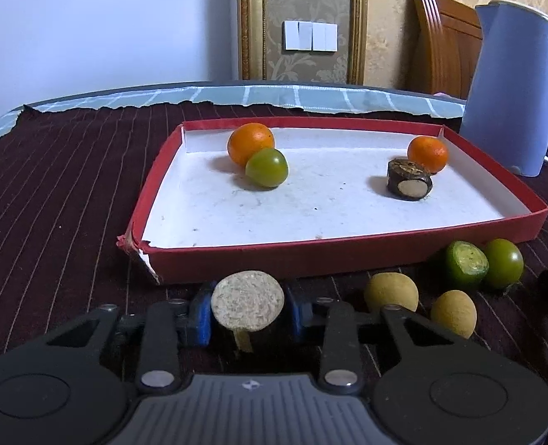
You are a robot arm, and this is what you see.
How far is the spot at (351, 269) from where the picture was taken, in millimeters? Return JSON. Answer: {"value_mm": 180}
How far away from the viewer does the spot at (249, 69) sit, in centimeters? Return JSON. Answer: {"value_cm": 80.2}
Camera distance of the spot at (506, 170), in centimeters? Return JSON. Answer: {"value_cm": 24.7}
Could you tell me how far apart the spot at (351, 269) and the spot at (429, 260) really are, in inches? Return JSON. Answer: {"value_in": 2.3}
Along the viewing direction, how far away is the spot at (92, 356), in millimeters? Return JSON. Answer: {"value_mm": 62}
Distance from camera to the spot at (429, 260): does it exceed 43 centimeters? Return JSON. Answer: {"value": false}
